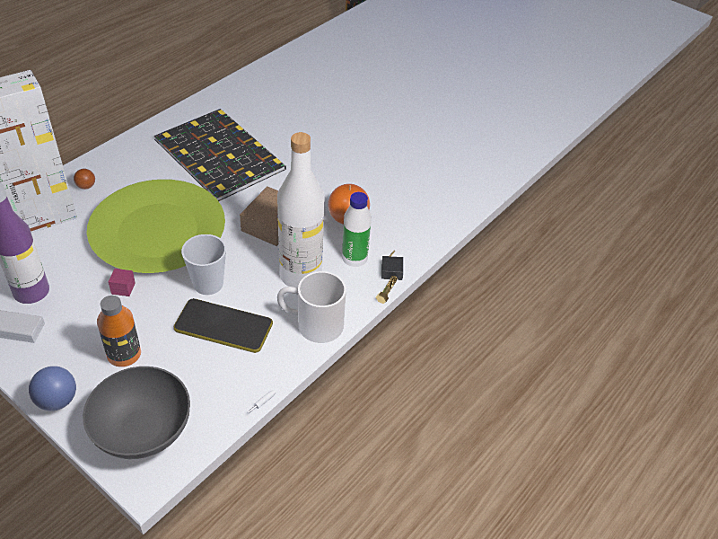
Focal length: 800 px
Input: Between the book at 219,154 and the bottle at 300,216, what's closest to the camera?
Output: The bottle
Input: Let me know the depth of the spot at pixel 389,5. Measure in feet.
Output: 6.9 feet
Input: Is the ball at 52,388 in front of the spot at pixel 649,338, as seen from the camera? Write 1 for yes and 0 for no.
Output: 1
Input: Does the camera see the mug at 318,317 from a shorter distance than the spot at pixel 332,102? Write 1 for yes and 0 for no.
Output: 1
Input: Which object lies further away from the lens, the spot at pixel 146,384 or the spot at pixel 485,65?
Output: The spot at pixel 485,65
